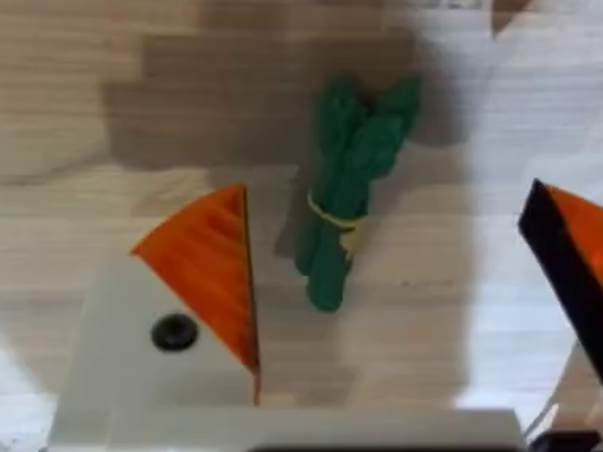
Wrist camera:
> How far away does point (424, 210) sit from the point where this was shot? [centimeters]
24.8
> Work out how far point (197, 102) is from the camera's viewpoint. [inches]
7.8
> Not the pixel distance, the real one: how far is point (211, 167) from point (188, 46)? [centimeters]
4.9
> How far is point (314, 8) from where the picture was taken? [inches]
7.2
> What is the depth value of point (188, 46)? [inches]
7.2
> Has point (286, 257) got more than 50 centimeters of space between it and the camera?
no
